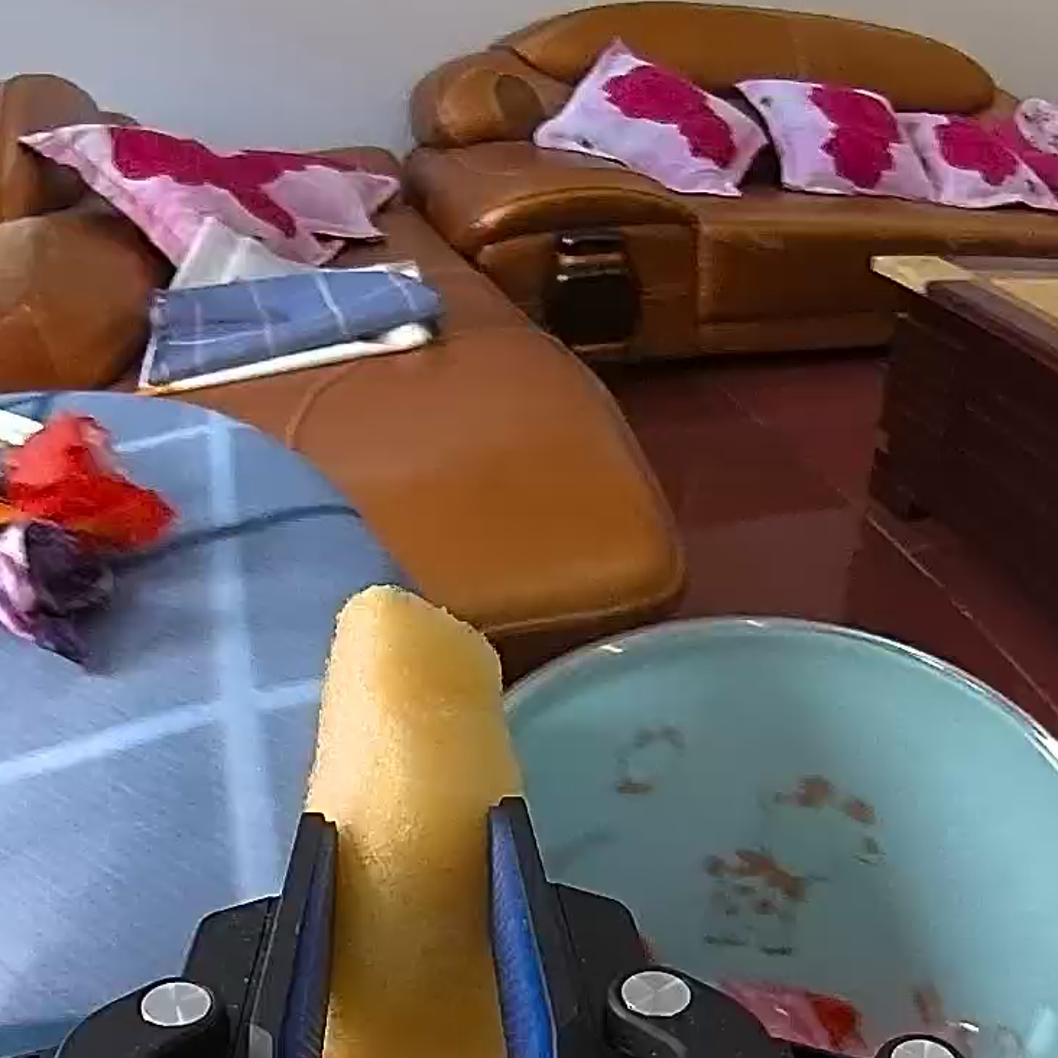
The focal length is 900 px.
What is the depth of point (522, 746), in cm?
28.8
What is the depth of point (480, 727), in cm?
13.4
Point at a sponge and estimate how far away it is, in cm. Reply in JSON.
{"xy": [415, 760], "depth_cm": 12.2}
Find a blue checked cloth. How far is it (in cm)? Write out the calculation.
Location: (231, 324)
Edges: (150, 340), (419, 280)
Size in the image = √((419 − 150)² + (340 − 280)²) = 276 px
True size ≈ 36.3 cm
Distance = focal length × true size ÷ size in the image = 900 × 36.3 ÷ 276 = 118.4 cm
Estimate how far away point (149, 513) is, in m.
0.331
